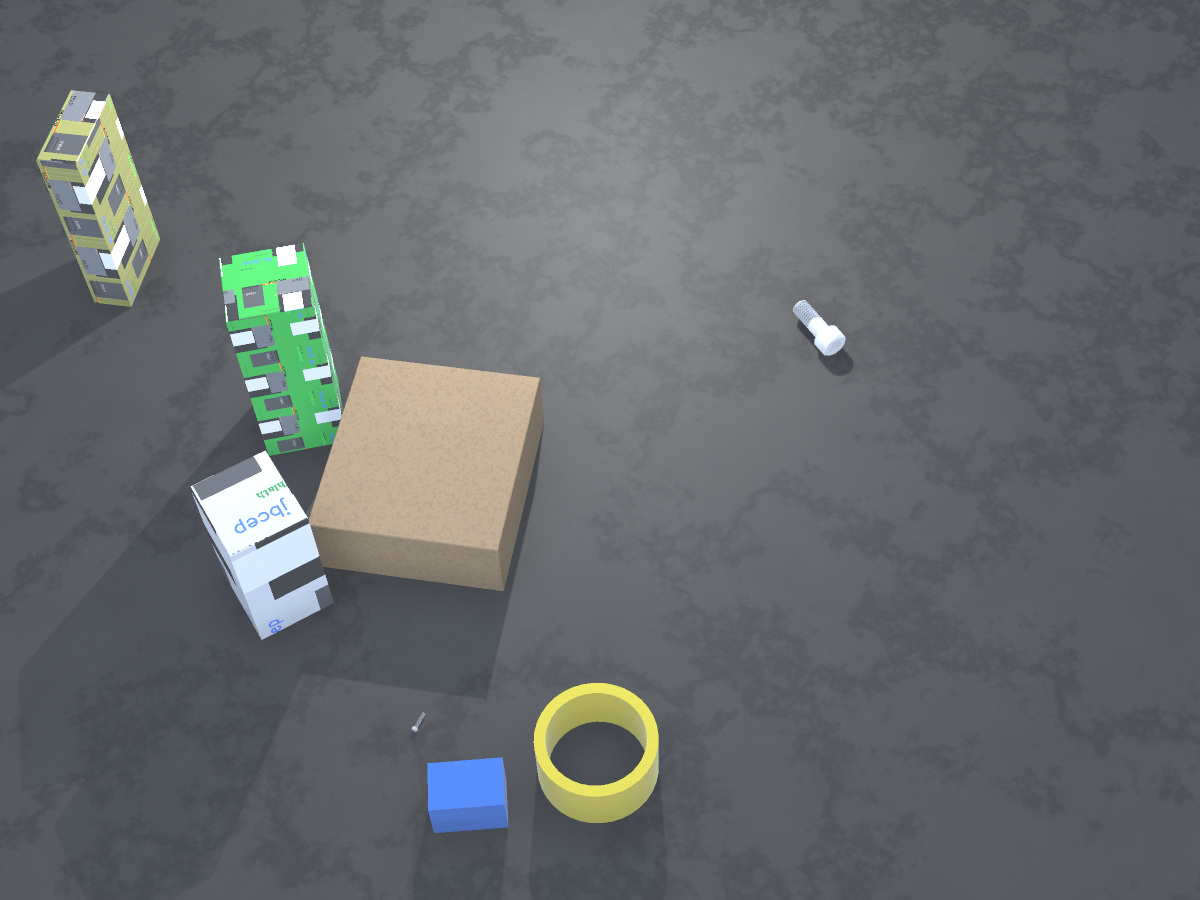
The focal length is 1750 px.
Work out how far the bolt at pixel column 820, row 329 is from the camera's viewpoint. Roughly is fine. Answer in a sentence.
The camera is separated from the bolt at pixel column 820, row 329 by 1.6 m.
Which is nearer in depth, the box at pixel column 99, row 197 or the block at pixel column 467, row 795? Answer in a sentence.
In the depth comparison of the box at pixel column 99, row 197 and the block at pixel column 467, row 795, the closer one is the block.
What's the distance from my viewpoint to the surface at column 25, row 176? Roughly is fine. Answer in a sentence.
Measured from the camera, the surface at column 25, row 176 is 1.7 m away.
The surface at column 1006, row 790 or the surface at column 378, row 316: which one is farther away from the camera? Answer in a sentence.
Of the surface at column 1006, row 790 and the surface at column 378, row 316, the camera is farther from the surface at column 378, row 316.
How far do you reckon the box at pixel column 99, row 197 is from the bolt at pixel column 820, row 329? Roughly is fine. Answer in a sentence.
A straight line from the box at pixel column 99, row 197 to the bolt at pixel column 820, row 329 would be 0.6 m long.
